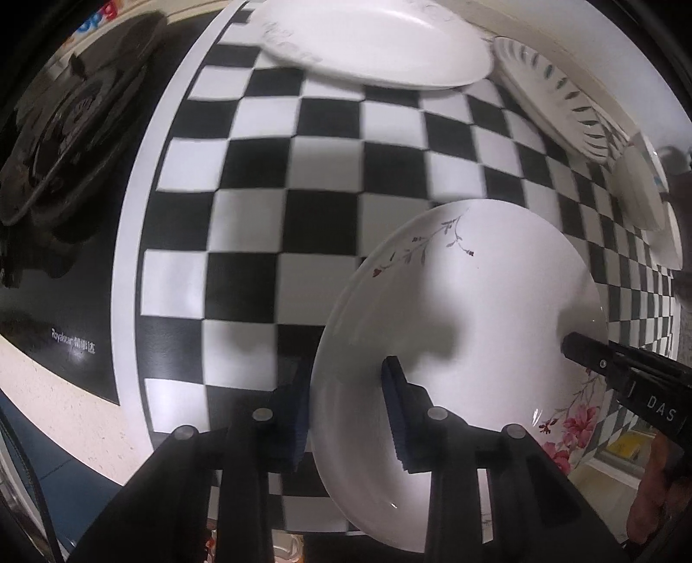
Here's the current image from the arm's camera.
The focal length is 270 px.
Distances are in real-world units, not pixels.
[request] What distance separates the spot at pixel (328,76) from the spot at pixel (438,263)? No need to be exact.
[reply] Around 147 mm
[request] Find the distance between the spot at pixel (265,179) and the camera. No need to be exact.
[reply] Around 128 mm
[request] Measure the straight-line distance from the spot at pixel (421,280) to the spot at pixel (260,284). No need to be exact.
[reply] Around 76 mm
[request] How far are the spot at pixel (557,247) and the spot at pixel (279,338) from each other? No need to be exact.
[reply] Around 149 mm
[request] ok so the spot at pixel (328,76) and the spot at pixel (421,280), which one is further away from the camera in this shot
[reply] The spot at pixel (328,76)
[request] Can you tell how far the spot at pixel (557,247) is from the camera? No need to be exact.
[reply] Around 102 mm
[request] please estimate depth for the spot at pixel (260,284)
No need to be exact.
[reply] Around 125 mm
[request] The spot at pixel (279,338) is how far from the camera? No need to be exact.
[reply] Around 124 mm
